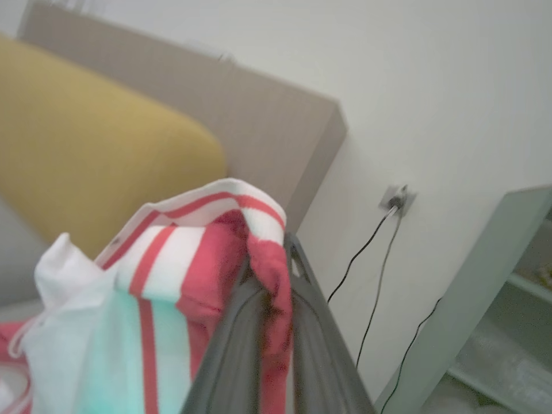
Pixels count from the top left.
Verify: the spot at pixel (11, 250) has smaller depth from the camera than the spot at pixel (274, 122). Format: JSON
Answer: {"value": true}
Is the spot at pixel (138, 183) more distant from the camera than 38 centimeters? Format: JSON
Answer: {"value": true}
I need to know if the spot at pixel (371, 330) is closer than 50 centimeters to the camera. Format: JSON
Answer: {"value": false}
